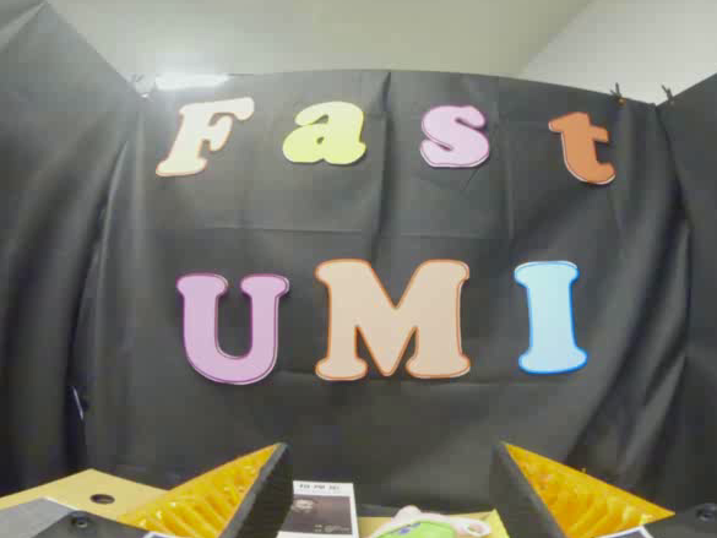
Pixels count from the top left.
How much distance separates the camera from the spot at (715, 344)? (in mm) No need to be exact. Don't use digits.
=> seven hundred eight millimetres
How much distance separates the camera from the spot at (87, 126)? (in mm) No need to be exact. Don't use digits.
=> nine hundred eighty-one millimetres
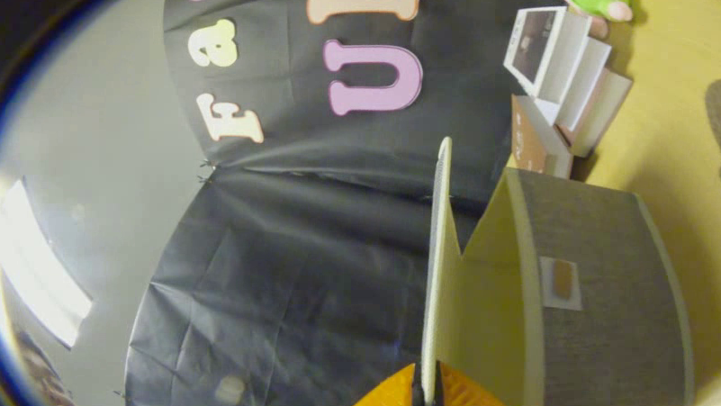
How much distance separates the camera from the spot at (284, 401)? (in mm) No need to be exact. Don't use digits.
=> six hundred forty-one millimetres
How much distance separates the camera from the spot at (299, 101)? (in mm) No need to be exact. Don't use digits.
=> nine hundred seventy-four millimetres
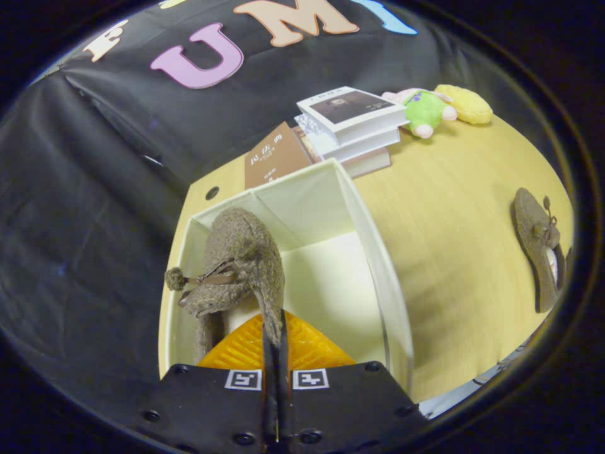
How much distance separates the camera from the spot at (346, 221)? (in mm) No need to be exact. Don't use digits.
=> two hundred eighty millimetres
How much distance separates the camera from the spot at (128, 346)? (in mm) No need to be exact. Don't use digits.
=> three hundred sixty-six millimetres
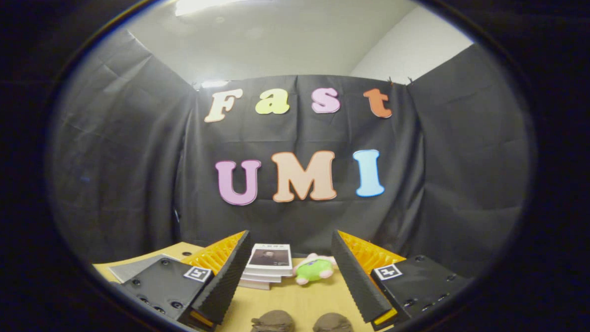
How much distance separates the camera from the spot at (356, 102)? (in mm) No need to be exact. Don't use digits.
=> one thousand nineteen millimetres
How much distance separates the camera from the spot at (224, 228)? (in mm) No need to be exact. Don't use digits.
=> eight hundred seventy-five millimetres
